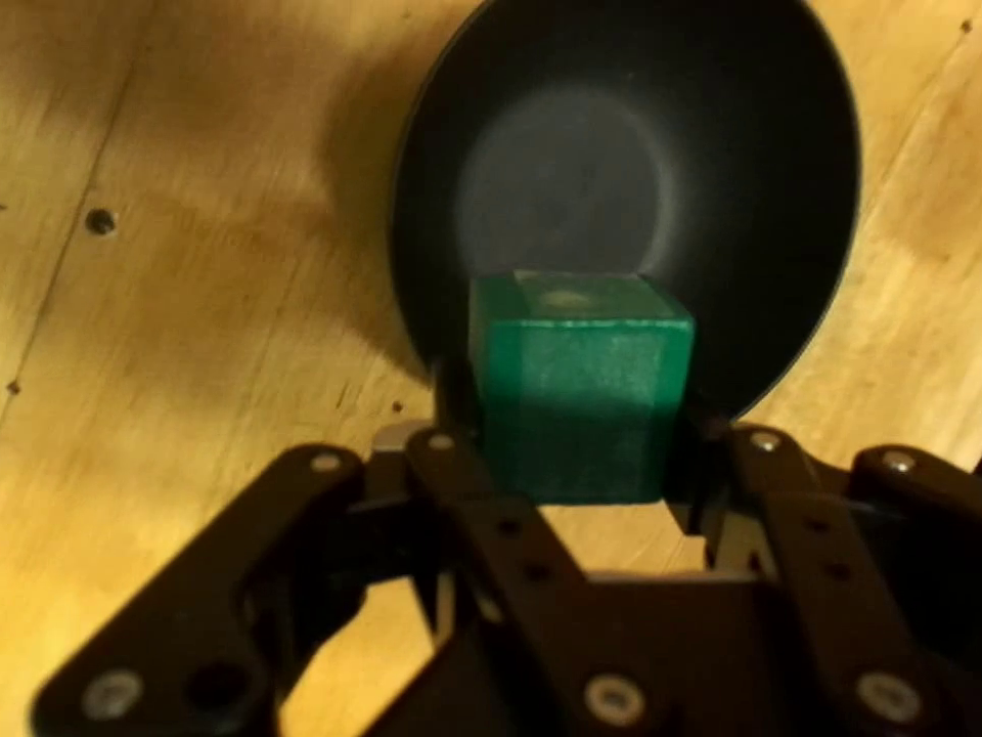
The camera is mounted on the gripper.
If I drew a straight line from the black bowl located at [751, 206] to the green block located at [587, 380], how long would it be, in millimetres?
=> 199mm
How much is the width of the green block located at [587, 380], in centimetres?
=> 4.0cm
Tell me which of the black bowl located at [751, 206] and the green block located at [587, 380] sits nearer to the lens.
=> the green block
